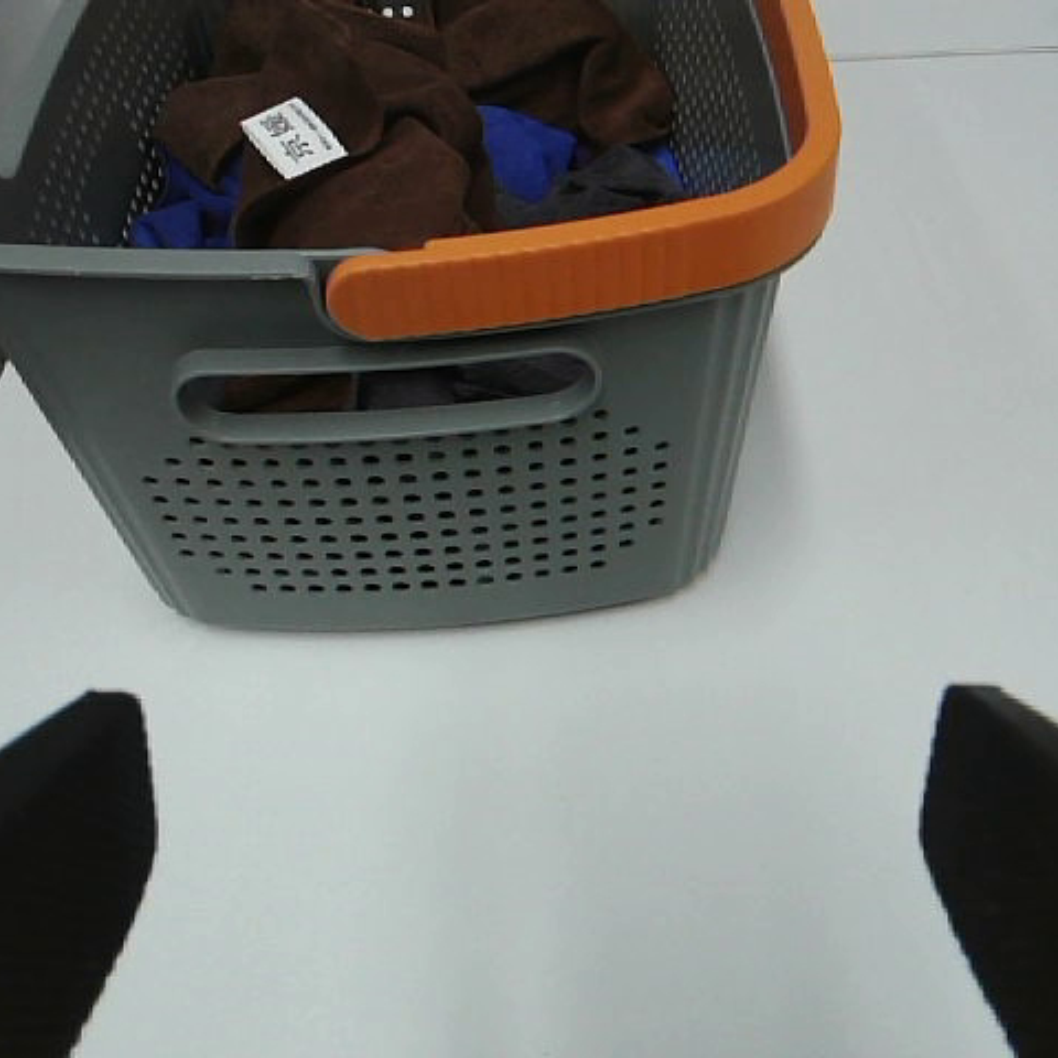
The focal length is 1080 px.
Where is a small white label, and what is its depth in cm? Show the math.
Location: (294, 137)
Opposite edges: (262, 155), (325, 123)
Apparent span = √((325 - 262)² + (155 - 123)²) = 71 px
Actual span ≈ 2.8 cm
Depth = focal length × actual span / apparent span = 1080 × 2.8 / 71 = 42.6 cm
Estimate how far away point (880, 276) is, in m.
0.560
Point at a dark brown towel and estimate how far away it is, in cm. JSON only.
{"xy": [391, 122], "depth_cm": 43.7}
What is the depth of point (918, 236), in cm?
57.9
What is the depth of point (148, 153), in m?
0.497
